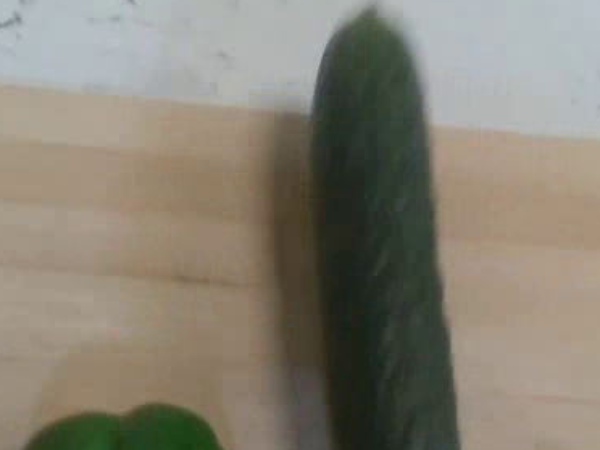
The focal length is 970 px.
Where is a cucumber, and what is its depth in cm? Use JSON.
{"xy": [384, 323], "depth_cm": 28.4}
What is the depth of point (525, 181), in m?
0.35
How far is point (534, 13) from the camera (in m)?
0.39
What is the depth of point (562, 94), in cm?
37.5
